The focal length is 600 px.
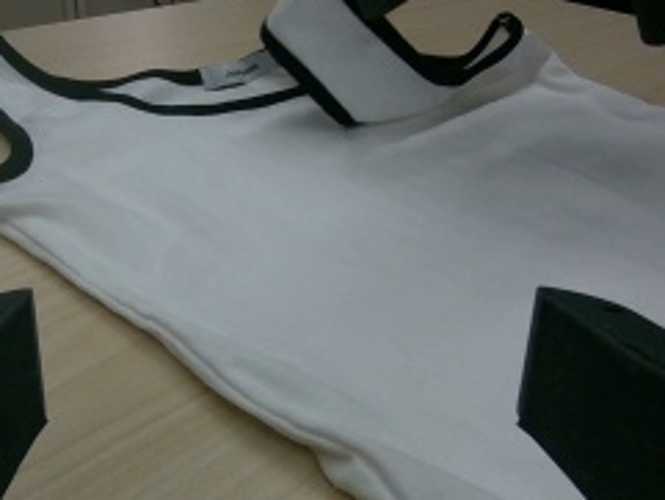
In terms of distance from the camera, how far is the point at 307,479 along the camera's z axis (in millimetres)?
145

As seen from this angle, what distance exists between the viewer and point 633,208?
277 mm

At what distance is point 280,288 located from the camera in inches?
7.87

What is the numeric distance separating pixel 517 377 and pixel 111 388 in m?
0.115

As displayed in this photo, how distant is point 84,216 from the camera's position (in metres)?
0.221

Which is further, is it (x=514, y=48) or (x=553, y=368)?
(x=514, y=48)

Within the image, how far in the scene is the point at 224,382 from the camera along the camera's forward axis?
16.1 cm

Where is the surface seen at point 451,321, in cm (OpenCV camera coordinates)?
(3.7, 2.3, 19.8)

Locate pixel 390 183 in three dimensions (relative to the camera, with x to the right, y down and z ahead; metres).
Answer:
(0.024, -0.029, 0.272)

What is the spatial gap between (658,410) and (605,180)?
0.786 ft

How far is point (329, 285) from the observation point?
20.5cm

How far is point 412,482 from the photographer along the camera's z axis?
0.478ft

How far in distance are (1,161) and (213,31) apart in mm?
241

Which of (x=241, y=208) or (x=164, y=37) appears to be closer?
(x=241, y=208)

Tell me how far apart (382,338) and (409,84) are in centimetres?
16.8

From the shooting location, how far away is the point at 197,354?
0.551 ft

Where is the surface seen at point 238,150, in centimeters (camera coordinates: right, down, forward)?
(-4.5, -4.7, 28.1)

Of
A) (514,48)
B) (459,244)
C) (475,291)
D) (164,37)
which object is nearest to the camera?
(475,291)

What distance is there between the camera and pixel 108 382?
15.9cm

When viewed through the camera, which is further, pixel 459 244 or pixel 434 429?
pixel 459 244

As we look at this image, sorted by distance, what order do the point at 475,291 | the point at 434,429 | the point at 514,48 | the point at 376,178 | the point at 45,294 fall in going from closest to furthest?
the point at 434,429, the point at 45,294, the point at 475,291, the point at 376,178, the point at 514,48

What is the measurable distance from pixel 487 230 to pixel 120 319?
0.145 m

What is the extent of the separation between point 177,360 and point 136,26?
36.2cm
